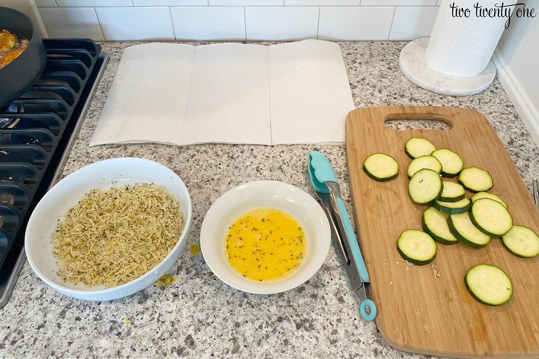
The distance between the lens and the white ceramic bowl at x=74, y=195 is 72.2 centimetres.
Weighing the teal silicone tongs at x=342, y=229 against the folded paper towel at x=228, y=93 for camera distance, the nearer is the teal silicone tongs.
The direct distance between the white ceramic bowl at x=74, y=195 and the teal silicone tongs at x=342, y=229 works out to 36.1 centimetres.
